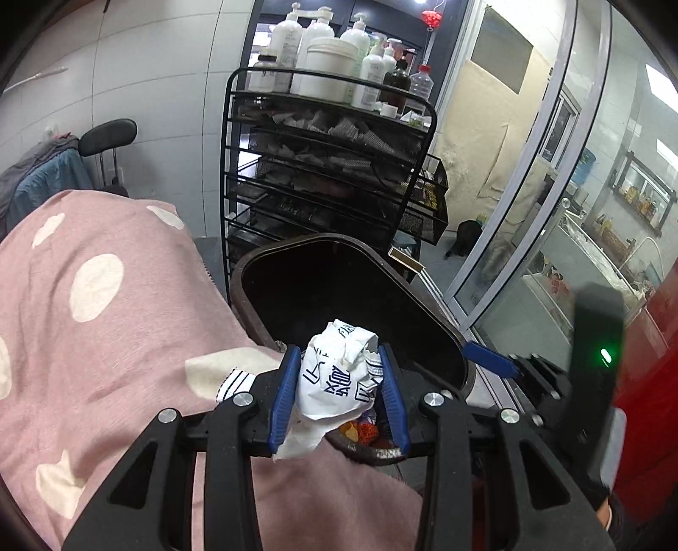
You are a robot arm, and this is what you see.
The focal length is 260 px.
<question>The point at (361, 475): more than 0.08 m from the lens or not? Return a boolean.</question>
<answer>True</answer>
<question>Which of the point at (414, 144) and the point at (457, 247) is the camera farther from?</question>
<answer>Looks like the point at (457, 247).</answer>
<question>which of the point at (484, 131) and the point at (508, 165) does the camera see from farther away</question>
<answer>The point at (508, 165) is the more distant one.</answer>
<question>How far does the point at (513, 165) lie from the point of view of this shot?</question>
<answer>Depth: 1.48 m.</answer>
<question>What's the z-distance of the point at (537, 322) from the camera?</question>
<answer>It's roughly 0.82 m from the lens.</answer>
